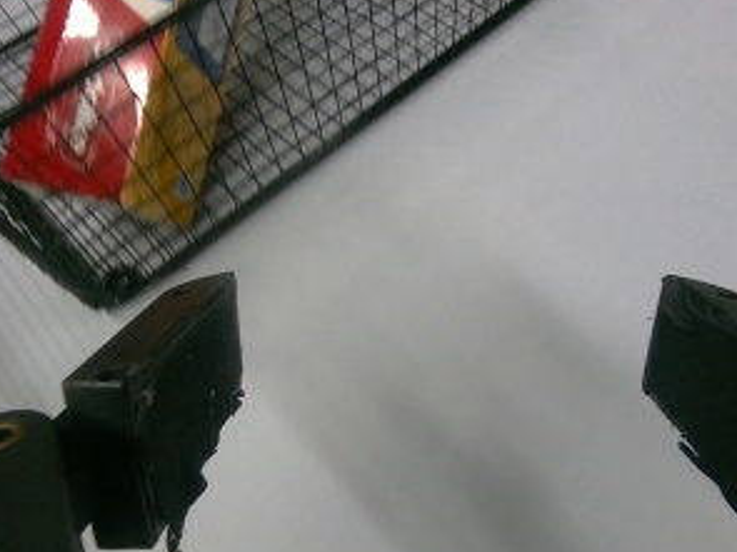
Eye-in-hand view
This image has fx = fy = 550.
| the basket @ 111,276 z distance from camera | 24 cm |
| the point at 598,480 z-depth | 19 cm |
